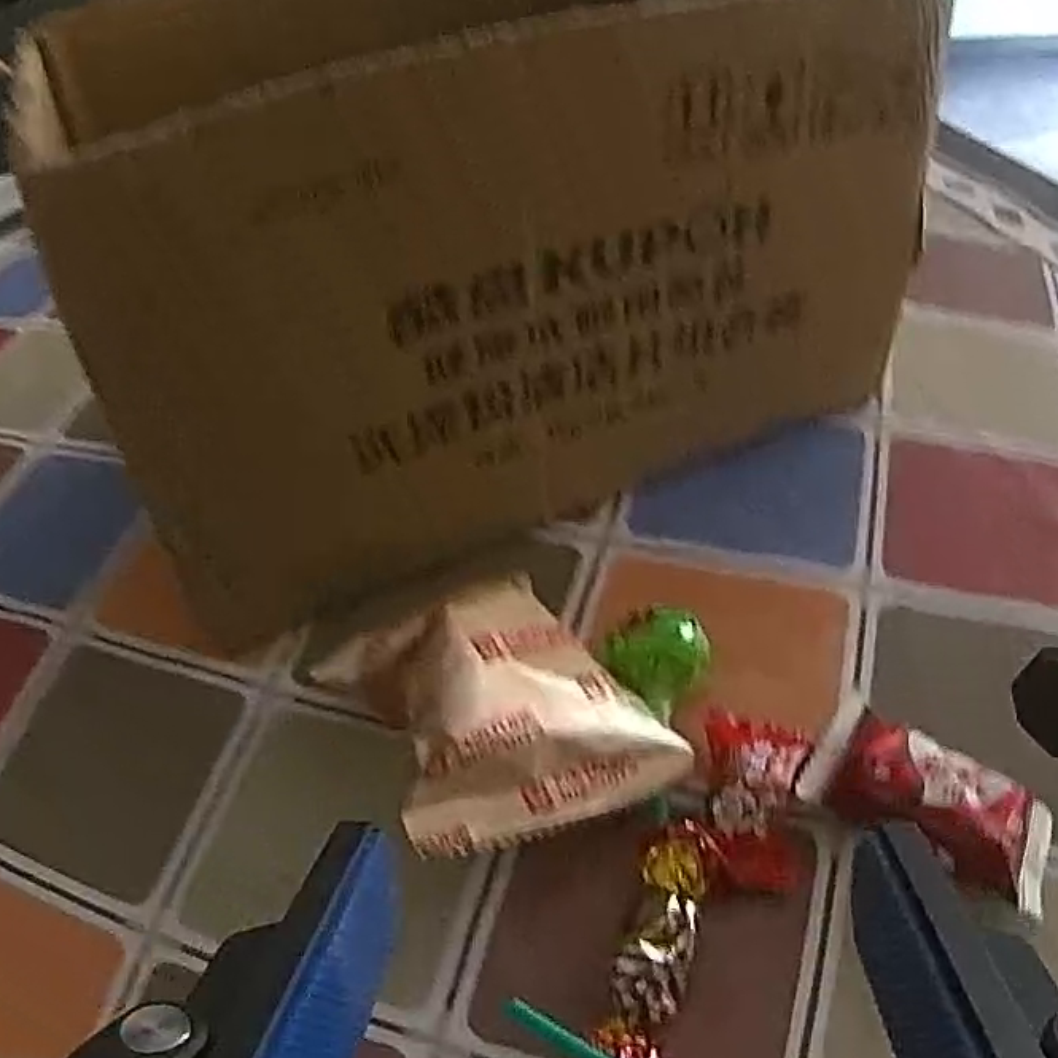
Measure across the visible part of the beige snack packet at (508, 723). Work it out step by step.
Actual size ≈ 5.6 cm
Endpoints: (436, 601), (568, 824)
Apparent size = √((568 - 436)² + (824 - 601)²) = 259 px
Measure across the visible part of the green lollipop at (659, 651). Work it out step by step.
Actual size ≈ 2.3 cm
Endpoints: (626, 620), (697, 686)
Apparent size = √((697 - 626)² + (686 - 620)²) = 97 px
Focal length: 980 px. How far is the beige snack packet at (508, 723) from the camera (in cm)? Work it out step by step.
Depth = focal length × actual size / apparent size = 980 × 5.6 / 259 = 21.2 cm
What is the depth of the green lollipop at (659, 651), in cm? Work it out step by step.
Depth = focal length × actual size / apparent size = 980 × 2.3 / 97 = 23.2 cm
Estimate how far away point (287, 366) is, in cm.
20.3
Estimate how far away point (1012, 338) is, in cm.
35.4
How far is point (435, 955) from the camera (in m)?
0.205
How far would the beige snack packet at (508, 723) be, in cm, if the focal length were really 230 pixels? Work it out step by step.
Depth = focal length × actual size / apparent size = 230 × 5.6 / 259 = 5.0 cm
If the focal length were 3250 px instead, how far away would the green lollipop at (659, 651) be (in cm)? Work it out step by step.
Depth = focal length × actual size / apparent size = 3250 × 2.3 / 97 = 77.1 cm
